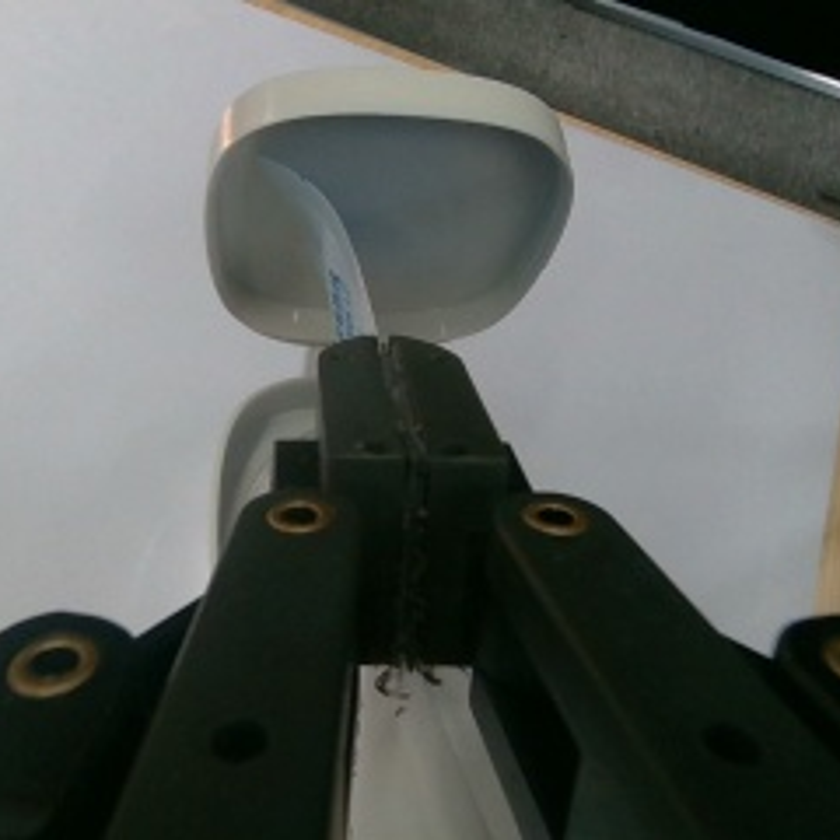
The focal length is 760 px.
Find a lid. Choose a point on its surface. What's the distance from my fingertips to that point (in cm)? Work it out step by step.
Where the fingertips would meet: pixel (400, 433), depth ≈ 11.2 cm
Lid: pixel (397, 162), depth ≈ 14.6 cm
Ahead = object depth - fingertip depth = 14.6 - 11.2 = 3.4 cm
Right of the fingertips ≈ 0.3 cm
Down from the fingertips ≈ -5.1 cm
Straight-line distance = √(ahead² + right² + down²) = √(3.4² + 0.3² + (-5.1)²) = 6.1 cm
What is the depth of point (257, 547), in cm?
7.5
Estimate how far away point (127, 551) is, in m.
0.276
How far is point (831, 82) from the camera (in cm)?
123.4
